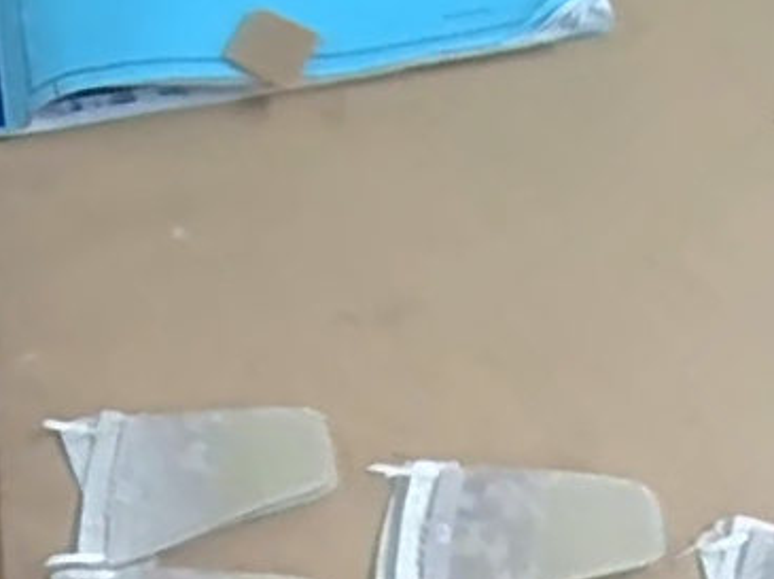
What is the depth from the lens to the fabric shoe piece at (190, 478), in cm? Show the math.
Opposite edges: (76, 489), (338, 479)
Actual size across the line of sight ≈ 9.8 cm
Size in pixels = √((338 - 76)² + (489 - 479)²) = 262 px
Focal length ≈ 1310 px
Distance from the camera = focal length × actual size / size in pixels = 1310 × 9.8 / 262 = 49.0 cm
